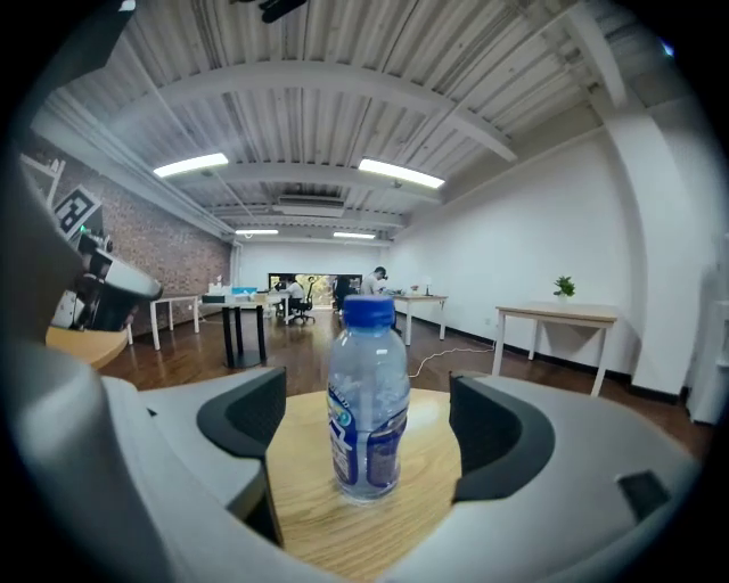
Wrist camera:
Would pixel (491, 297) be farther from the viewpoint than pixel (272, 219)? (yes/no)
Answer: no
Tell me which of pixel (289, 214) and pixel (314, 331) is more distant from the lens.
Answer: pixel (289, 214)
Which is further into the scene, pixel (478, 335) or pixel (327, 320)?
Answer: pixel (327, 320)
